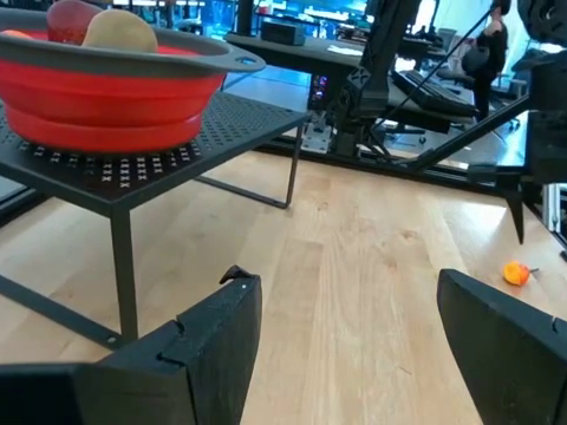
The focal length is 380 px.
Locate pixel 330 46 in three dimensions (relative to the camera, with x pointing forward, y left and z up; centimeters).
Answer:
(126.4, -15.7, 55.1)

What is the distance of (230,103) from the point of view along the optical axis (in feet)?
1.63

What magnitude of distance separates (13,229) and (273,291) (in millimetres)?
292

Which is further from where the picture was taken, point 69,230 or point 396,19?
point 396,19

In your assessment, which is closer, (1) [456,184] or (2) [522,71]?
(2) [522,71]

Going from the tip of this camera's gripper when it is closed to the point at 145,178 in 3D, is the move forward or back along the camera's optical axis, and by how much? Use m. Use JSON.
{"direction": "forward", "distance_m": 0.168}

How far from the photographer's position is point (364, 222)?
548mm

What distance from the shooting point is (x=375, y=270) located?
44.7 cm

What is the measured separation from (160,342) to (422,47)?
394.0 cm

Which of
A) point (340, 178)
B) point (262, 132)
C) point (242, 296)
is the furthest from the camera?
point (340, 178)

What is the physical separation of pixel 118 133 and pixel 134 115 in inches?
0.75

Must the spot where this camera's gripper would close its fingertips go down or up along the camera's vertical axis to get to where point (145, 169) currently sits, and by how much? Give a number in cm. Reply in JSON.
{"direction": "up", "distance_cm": 5.2}

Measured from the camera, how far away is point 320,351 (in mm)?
331

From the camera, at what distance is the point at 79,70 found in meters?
0.23

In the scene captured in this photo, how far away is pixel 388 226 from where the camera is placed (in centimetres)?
55.0

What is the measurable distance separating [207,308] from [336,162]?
67.3 cm

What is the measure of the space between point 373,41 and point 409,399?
0.55m

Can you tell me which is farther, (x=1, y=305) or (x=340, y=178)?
(x=340, y=178)

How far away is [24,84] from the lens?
9.46 inches

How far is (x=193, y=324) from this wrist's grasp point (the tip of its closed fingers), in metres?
0.05

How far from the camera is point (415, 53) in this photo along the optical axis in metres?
3.49

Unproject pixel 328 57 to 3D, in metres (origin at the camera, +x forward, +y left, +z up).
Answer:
(1.113, -0.134, 0.454)

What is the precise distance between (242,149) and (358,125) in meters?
0.40

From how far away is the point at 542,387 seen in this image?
0.200ft

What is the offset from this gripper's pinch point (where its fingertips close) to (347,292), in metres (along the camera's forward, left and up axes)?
(0.297, -0.051, -0.065)

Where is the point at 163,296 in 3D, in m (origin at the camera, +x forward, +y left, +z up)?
(0.371, 0.113, -0.080)

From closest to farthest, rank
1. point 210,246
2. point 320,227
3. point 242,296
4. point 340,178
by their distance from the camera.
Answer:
point 242,296 → point 210,246 → point 320,227 → point 340,178
